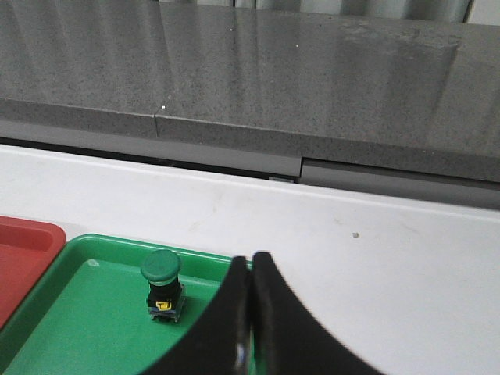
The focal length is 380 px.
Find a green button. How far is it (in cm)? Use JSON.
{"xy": [160, 267], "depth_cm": 37.5}
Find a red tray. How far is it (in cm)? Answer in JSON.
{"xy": [30, 244], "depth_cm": 48.7}
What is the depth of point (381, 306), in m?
0.437
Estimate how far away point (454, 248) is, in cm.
50.5
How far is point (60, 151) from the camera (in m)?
0.679
